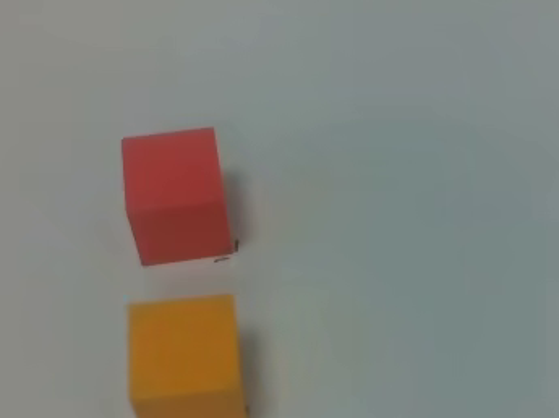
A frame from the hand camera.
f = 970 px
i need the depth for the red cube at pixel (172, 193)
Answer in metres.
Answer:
approximately 0.401 metres
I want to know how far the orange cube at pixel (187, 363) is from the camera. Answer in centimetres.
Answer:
approximately 35.3 centimetres
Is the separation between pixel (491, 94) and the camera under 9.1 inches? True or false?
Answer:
false
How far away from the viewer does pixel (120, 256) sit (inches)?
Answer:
approximately 17.1 inches
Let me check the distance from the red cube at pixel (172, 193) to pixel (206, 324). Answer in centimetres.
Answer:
approximately 6.5 centimetres
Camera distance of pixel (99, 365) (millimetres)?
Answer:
approximately 400 millimetres
